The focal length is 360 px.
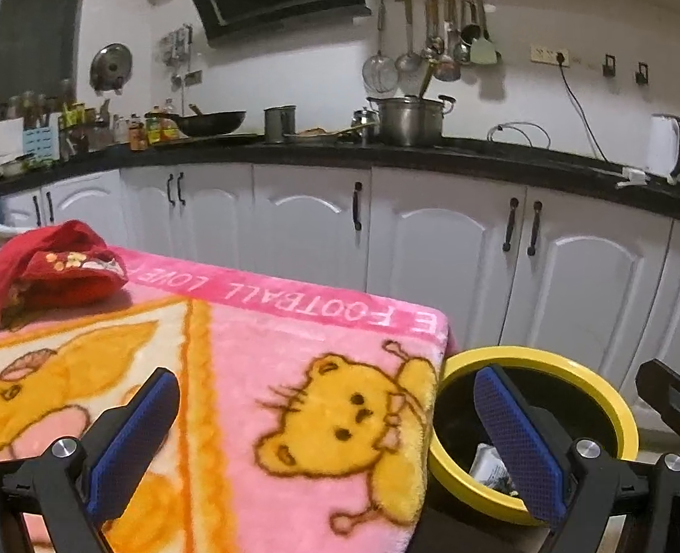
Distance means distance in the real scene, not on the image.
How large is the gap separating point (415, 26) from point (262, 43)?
0.77m

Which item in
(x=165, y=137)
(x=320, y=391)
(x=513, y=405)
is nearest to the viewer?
(x=513, y=405)

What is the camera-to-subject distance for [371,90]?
1.33m

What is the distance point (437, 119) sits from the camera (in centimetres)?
109.1

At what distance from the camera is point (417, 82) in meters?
1.25

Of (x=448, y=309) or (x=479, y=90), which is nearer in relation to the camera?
(x=448, y=309)

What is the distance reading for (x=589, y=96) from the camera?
955mm

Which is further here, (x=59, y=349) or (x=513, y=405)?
(x=59, y=349)

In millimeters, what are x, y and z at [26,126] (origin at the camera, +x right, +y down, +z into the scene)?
(-1663, -807, 1264)

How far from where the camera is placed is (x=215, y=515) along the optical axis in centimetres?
18.1

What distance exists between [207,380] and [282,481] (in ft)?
0.44

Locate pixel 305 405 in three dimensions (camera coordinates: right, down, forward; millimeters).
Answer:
(-28, 108, 288)

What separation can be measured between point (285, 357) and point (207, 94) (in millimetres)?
1873

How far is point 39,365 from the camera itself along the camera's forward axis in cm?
28.8

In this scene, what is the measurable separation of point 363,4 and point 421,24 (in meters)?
0.24

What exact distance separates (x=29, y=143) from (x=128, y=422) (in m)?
2.13

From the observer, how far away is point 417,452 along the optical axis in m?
0.25

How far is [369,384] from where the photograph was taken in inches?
12.55

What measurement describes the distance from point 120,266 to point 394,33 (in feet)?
4.38

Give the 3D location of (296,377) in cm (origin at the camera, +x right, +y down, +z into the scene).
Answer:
(-4.0, 9.3, 32.3)

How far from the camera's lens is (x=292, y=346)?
1.226 feet

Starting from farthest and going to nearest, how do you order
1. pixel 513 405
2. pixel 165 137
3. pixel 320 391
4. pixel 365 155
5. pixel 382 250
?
pixel 165 137, pixel 382 250, pixel 365 155, pixel 320 391, pixel 513 405

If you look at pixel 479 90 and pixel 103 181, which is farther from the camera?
pixel 103 181
